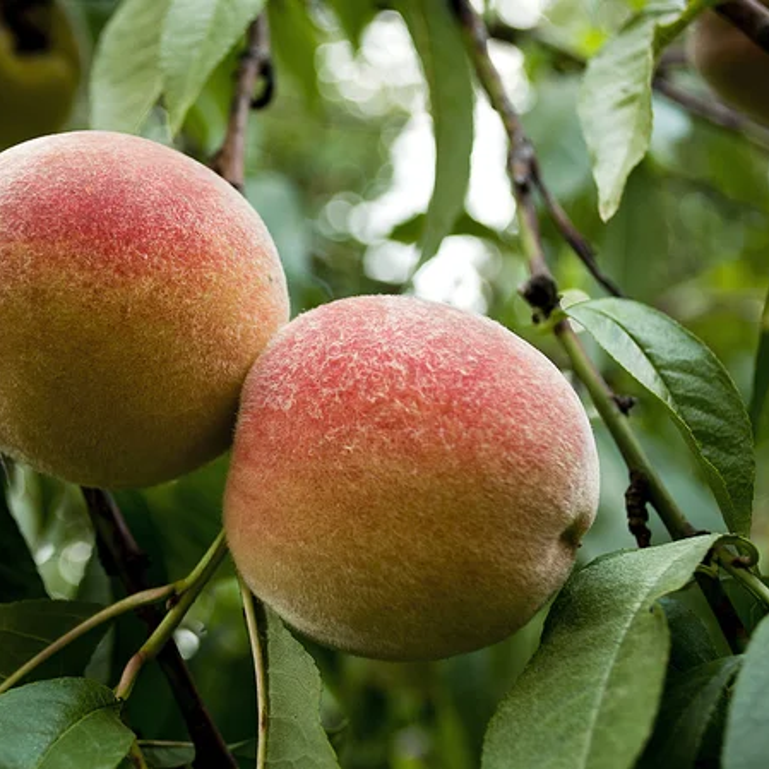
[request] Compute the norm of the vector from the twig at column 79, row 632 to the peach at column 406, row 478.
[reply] roughly 8.7 cm
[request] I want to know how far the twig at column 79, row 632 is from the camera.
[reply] roughly 32.9 cm
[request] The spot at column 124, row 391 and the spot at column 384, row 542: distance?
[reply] roughly 5.7 cm
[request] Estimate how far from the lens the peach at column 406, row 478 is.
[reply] roughly 28.0 cm
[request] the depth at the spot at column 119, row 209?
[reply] roughly 30.0 cm
